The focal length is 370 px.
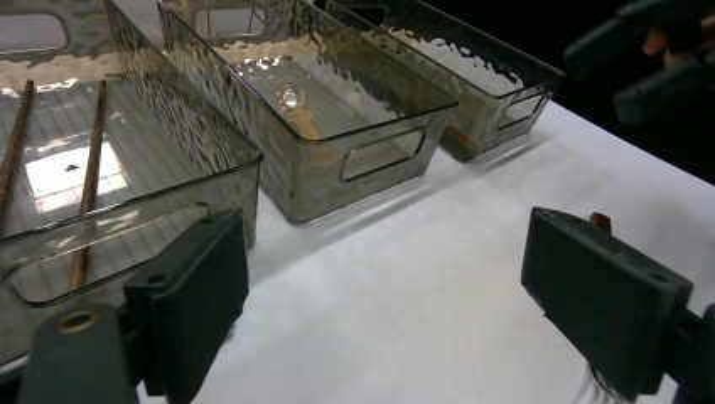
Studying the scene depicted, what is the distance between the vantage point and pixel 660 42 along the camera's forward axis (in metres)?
0.262

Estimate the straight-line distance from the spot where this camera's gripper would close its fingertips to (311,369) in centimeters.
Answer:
12.3

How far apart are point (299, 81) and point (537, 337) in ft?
1.150

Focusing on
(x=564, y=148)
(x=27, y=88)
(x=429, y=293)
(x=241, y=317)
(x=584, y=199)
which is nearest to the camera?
(x=241, y=317)

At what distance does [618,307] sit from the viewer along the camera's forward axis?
0.236 ft

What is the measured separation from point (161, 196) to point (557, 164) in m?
0.406

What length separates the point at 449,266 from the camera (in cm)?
27.1

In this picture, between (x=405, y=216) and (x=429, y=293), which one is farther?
(x=405, y=216)

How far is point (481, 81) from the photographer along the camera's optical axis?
1.597ft

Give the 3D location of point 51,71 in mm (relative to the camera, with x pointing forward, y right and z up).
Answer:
(323, -272, 117)

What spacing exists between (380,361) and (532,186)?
0.255 m

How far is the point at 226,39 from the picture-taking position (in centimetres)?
41.3

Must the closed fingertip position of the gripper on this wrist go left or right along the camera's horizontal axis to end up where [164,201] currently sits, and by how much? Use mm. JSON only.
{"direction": "left", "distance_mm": 99}

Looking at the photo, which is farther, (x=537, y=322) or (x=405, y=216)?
(x=405, y=216)

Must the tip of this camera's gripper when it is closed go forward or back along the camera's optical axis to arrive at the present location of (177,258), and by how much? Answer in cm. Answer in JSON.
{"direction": "back", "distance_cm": 4.7}

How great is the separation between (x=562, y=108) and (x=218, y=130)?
49.9 cm

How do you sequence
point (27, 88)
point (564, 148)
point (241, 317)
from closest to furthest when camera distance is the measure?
point (241, 317)
point (27, 88)
point (564, 148)

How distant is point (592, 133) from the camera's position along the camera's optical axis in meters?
0.490

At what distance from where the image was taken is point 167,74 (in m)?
0.258

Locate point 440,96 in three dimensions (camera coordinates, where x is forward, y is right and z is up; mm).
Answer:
(308, 70, 89)

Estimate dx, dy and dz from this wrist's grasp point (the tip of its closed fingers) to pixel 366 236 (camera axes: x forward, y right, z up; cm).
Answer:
(16.3, -0.3, -1.8)

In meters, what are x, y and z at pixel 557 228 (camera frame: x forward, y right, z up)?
(0.087, 0.048, -0.006)

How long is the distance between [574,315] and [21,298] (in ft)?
0.666

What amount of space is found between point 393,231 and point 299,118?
5.84 inches

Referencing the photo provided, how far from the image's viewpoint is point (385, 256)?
266mm

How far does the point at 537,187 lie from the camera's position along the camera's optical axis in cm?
37.2

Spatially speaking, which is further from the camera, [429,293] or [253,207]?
[429,293]
